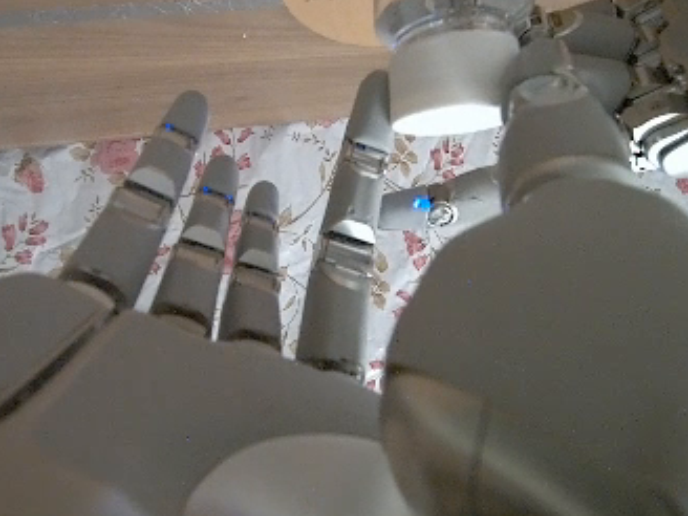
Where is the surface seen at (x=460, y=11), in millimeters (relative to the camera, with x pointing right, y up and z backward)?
(36, 71, -147)

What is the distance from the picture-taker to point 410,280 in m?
0.665

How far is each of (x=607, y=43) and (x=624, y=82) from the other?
0.058 feet

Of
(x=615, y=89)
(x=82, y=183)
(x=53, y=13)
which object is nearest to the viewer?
(x=615, y=89)

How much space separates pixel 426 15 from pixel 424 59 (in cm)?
1.5

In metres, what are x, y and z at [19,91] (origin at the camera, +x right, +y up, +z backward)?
(-0.316, 0.150, -0.419)

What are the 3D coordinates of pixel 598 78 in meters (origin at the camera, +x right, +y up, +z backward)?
(0.096, 0.064, -0.186)

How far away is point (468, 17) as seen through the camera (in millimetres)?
146

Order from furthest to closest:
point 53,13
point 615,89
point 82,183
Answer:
1. point 82,183
2. point 53,13
3. point 615,89

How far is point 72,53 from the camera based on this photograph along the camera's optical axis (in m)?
0.382

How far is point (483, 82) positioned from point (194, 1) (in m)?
0.295

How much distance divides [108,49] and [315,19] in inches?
8.38

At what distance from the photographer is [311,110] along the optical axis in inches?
23.79

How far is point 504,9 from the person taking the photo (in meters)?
0.145

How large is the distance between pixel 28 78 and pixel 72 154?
18.2 centimetres

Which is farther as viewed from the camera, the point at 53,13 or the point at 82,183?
the point at 82,183

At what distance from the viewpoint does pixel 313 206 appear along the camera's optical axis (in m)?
0.639

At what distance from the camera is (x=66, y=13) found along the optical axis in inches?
13.07

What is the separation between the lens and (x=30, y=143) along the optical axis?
0.538 m

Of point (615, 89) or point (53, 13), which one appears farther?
point (53, 13)

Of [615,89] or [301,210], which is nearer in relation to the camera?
[615,89]

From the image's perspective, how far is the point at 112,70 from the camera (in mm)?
417

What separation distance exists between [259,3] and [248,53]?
0.073m
